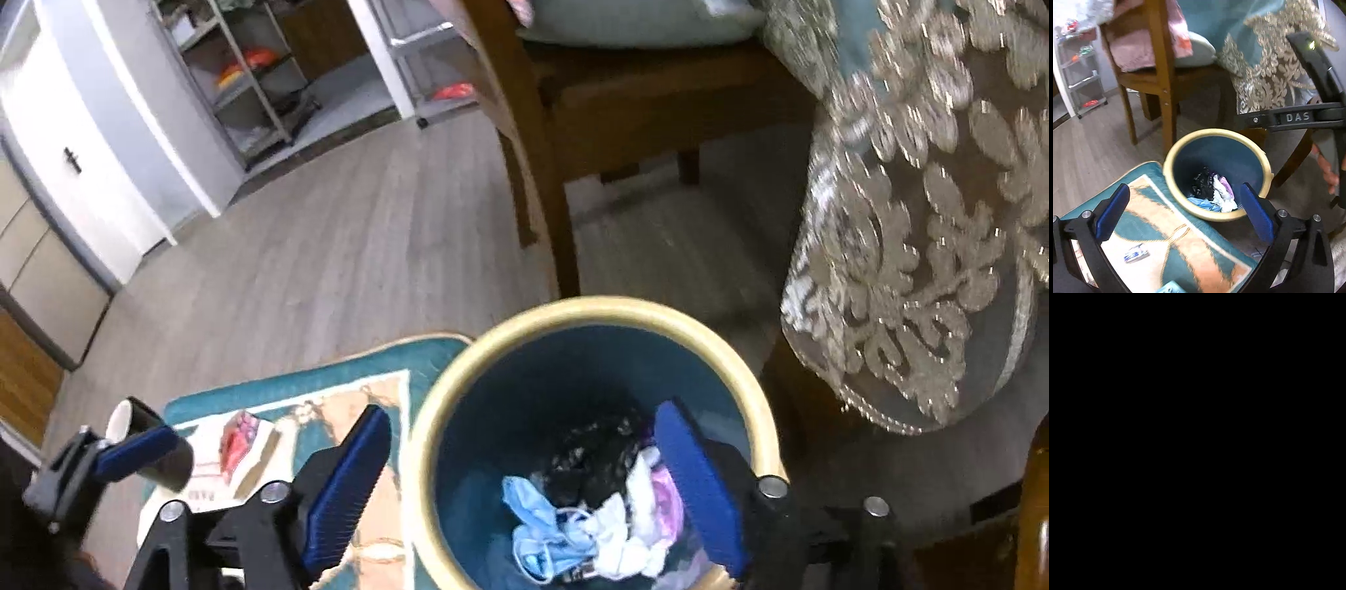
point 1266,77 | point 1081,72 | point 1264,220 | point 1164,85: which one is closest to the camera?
point 1264,220

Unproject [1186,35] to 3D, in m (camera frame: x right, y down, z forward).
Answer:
(-0.020, -0.238, 0.228)

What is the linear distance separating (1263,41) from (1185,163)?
0.387 m

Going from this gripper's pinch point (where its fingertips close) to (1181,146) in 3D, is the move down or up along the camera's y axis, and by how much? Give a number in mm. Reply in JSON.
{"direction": "up", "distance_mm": 36}

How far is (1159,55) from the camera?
27.0 cm

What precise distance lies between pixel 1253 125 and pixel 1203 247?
22.9cm

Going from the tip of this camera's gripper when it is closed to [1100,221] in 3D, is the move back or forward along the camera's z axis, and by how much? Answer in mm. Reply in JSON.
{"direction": "back", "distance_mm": 74}

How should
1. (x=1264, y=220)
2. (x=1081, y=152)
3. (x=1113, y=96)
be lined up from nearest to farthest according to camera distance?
(x=1264, y=220) < (x=1081, y=152) < (x=1113, y=96)

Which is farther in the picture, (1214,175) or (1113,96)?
(1113,96)

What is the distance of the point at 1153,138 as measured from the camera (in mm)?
776

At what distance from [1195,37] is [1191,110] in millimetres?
751

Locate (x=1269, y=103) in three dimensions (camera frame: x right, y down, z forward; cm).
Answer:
(18.2, -10.9, 31.4)

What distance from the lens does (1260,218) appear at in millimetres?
75

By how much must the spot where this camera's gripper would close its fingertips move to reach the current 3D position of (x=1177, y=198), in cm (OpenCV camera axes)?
(-2.8, 6.7, 12.9)

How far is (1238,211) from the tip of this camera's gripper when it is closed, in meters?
0.171

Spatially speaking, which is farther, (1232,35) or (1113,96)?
(1113,96)

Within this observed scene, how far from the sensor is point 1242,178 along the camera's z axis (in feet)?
1.454

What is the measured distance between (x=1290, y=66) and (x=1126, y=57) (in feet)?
1.484

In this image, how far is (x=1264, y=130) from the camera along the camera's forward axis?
37.5 cm

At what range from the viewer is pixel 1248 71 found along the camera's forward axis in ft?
1.014

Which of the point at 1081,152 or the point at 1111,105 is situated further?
the point at 1111,105

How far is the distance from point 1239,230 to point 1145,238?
363mm

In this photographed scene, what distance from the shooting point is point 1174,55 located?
0.280 metres

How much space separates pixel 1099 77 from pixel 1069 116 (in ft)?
1.969

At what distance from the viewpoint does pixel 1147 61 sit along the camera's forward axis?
1.039 ft

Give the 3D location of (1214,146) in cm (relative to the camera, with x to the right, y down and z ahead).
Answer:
(4.7, 0.0, 43.7)

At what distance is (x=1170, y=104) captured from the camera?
0.372m
